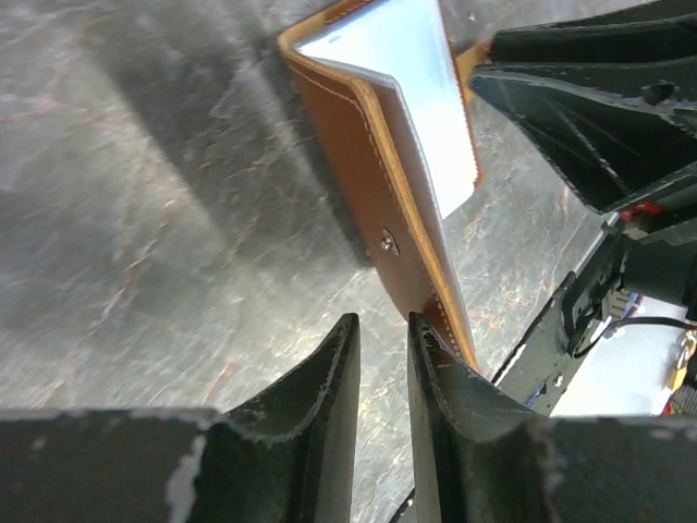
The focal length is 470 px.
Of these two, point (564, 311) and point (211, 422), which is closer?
point (211, 422)

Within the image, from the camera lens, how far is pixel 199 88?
14.3cm

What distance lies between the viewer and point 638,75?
0.14 metres

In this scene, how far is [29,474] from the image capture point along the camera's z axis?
1.31 inches

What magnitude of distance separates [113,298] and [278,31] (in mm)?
97

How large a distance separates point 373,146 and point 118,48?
72 mm

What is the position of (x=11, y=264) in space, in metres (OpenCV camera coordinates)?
(-0.085, 0.001, 0.126)

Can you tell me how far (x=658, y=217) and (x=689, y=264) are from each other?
0.768 ft

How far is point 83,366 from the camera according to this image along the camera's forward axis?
144mm

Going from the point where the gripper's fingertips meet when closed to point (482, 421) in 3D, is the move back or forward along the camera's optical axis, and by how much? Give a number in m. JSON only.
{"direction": "back", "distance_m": 0.081}

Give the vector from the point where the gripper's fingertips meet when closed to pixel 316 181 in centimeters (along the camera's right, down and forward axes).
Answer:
(-2.3, -4.9, 3.0)

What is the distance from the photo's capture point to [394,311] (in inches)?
9.03

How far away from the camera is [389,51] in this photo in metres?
0.18

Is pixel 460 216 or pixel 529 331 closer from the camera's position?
pixel 460 216

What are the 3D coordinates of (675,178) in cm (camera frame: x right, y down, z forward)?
(10.9, -2.8, 14.7)

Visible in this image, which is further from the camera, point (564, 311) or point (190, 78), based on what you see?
point (564, 311)

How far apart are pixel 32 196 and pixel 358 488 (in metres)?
0.20

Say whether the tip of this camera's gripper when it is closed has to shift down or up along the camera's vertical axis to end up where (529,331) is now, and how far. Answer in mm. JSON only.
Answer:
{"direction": "down", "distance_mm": 33}

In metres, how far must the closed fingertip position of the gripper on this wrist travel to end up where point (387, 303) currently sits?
0.07

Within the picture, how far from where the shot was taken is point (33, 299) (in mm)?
131

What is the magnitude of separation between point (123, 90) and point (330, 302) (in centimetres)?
10.8

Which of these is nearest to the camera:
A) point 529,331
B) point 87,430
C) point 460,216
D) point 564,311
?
point 87,430

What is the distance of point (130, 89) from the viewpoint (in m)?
0.13

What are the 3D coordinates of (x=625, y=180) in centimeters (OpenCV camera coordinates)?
(10.6, -3.1, 17.1)

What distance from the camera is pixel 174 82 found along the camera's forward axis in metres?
0.14

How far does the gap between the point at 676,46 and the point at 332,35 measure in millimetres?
114

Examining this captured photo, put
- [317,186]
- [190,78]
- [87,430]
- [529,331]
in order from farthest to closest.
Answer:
[529,331] > [317,186] > [190,78] > [87,430]
